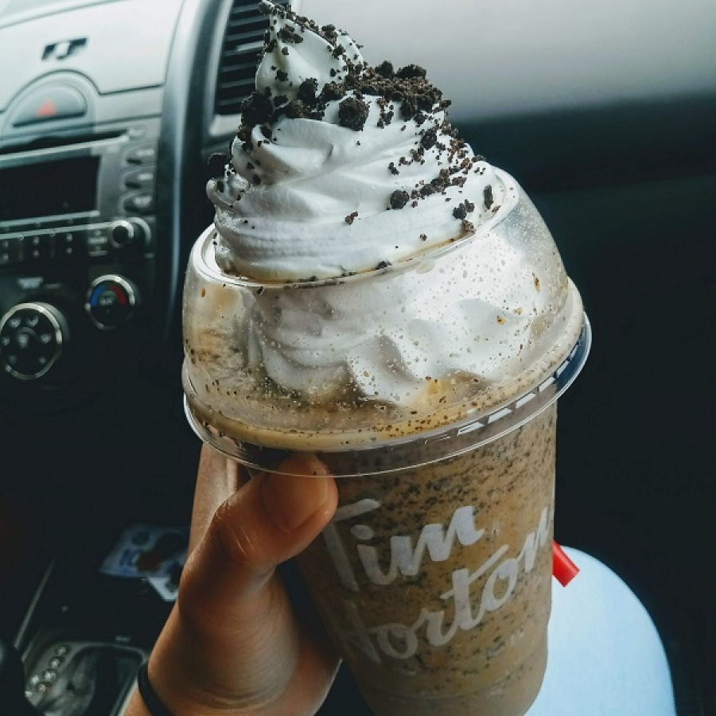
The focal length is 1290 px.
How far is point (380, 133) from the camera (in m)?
0.33
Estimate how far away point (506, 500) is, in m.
0.34
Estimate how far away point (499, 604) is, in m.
0.37
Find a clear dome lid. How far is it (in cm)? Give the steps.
Pixel: (383, 348)
Edges: (183, 379), (581, 313)
Size in pixels = √((581 - 183)² + (379 - 313)²) = 403 px
Actual size ≈ 10.0 cm
Distance = focal length × actual size / size in pixels = 1290 × 10.0 / 403 = 32.0 cm
